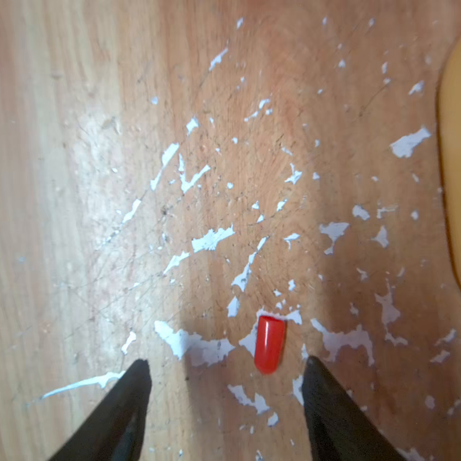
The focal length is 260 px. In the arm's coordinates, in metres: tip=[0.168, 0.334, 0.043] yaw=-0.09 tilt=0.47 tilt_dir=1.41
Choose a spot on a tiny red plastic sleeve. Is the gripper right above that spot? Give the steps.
Tiny red plastic sleeve: at (269, 344)
Going straight down, the gripper lands at: (226, 336)
Error right in the picture: about 0.021 m
Error up in the picture: about -0.003 m
Picture right, in the arm's axes = (cos(yaw), sin(yaw)) = (cos(-0.09), sin(-0.09)) = (0.996, -0.090)
Picture up, in the arm's axes = (-sin(yaw), cos(yaw)) = (0.090, 0.996)
Move = error right * picture right + error up * picture up = 0.021 * (0.996, -0.090) + (-0.003) * (0.090, 0.996) = (0.021, -0.005) m
Goal = tip + move = (0.168, 0.334) + (0.021, -0.005) = (0.189, 0.329) m
Distance to move = sqrt(0.021^2 + (-0.005)^2) = 0.022 m
Lined up (within 0.02 m)? 0.022 >= 0.02, so no
